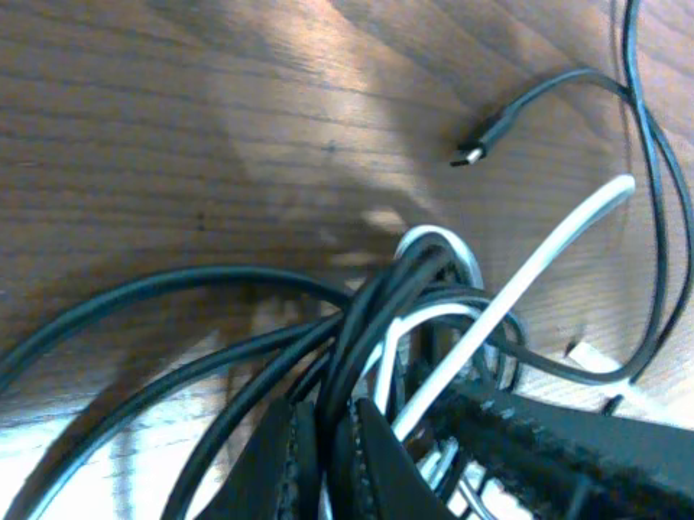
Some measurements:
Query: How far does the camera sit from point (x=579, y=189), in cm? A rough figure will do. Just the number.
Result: 21
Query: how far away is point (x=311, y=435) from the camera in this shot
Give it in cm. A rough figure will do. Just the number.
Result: 8
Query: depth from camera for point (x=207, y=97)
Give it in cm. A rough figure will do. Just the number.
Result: 10
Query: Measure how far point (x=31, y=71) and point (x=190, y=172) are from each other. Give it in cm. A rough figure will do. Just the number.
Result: 3
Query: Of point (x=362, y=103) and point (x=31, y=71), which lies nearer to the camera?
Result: point (x=31, y=71)
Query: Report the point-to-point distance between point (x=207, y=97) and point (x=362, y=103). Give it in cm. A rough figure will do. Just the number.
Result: 4
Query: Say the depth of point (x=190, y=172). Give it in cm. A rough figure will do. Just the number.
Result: 10
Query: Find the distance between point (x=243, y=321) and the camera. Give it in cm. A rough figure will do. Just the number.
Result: 11
